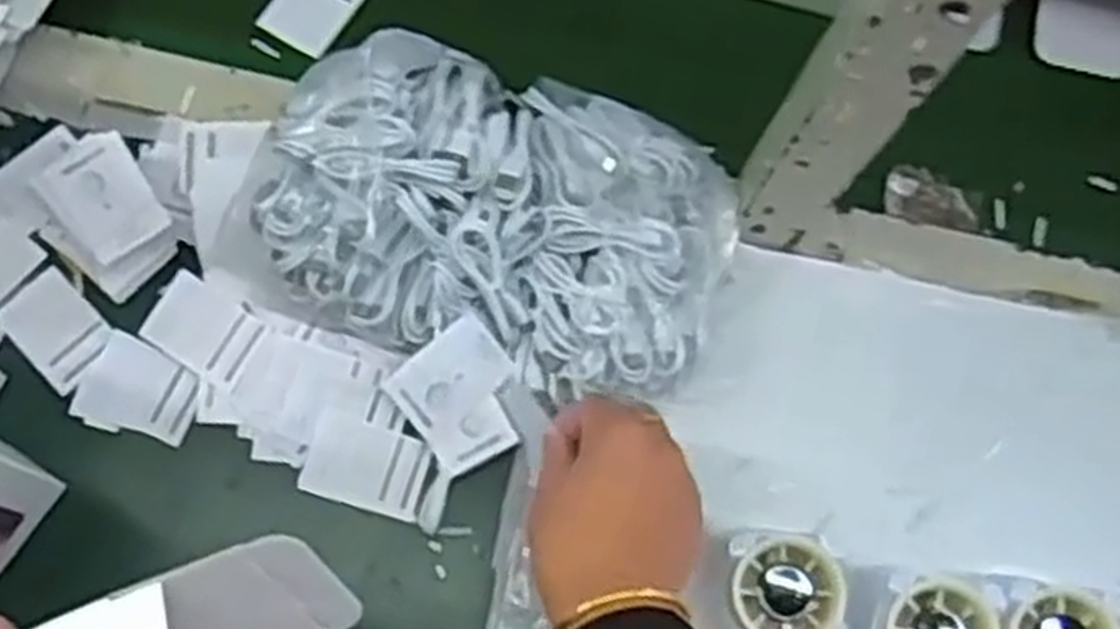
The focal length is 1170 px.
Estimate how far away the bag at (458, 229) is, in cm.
66.8
